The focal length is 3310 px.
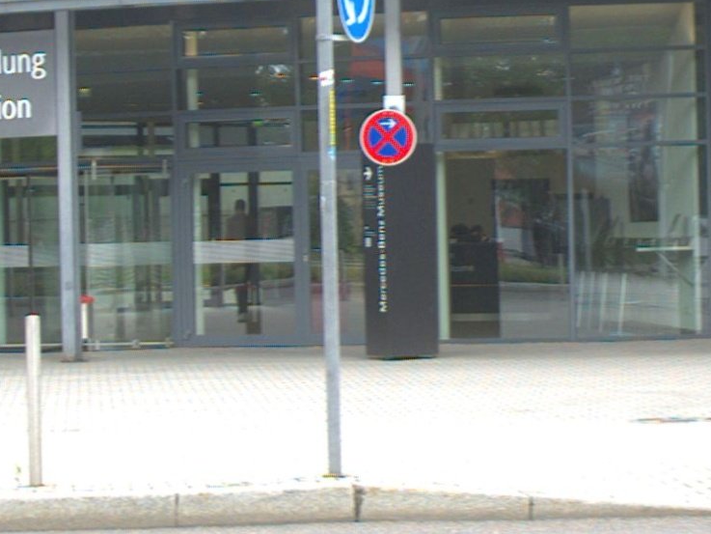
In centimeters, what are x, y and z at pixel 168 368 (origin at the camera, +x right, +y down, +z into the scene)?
(-195, 105, 3446)

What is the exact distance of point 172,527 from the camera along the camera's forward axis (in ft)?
54.7

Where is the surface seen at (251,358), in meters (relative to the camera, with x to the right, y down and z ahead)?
(-1.14, 1.00, 36.26)

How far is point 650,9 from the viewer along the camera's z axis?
3988cm

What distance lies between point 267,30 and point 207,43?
1.24 m

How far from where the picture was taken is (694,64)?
4080cm

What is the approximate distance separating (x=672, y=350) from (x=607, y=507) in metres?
19.4

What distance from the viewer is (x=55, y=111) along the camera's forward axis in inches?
1487

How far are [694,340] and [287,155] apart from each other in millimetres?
5478

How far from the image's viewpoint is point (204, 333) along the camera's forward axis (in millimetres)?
40125

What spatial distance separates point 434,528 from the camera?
54.7 ft

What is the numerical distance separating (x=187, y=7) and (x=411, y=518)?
940 inches

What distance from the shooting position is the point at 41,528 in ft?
54.8

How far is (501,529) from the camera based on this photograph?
54.7ft

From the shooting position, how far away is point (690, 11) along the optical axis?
39957 mm

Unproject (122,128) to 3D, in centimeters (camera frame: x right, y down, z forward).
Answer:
(-306, -180, 4330)
